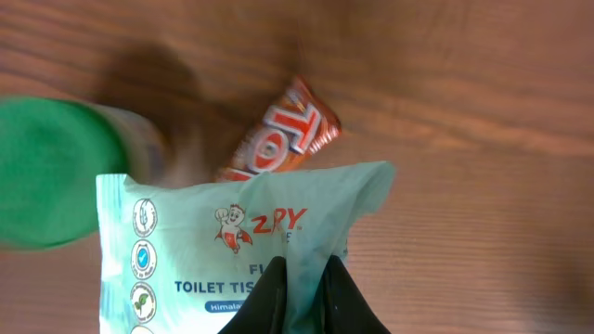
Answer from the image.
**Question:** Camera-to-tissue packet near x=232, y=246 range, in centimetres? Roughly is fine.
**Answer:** 10 centimetres

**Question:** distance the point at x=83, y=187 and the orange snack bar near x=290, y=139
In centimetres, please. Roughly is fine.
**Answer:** 11 centimetres

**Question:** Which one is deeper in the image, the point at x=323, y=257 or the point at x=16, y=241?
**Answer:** the point at x=16, y=241

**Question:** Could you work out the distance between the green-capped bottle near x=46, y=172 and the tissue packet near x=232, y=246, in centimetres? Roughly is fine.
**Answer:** 9 centimetres

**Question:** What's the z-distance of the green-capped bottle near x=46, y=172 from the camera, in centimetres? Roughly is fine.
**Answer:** 13 centimetres

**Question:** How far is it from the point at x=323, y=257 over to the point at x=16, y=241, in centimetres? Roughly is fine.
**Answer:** 14 centimetres

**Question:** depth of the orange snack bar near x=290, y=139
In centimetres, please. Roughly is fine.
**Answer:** 20 centimetres

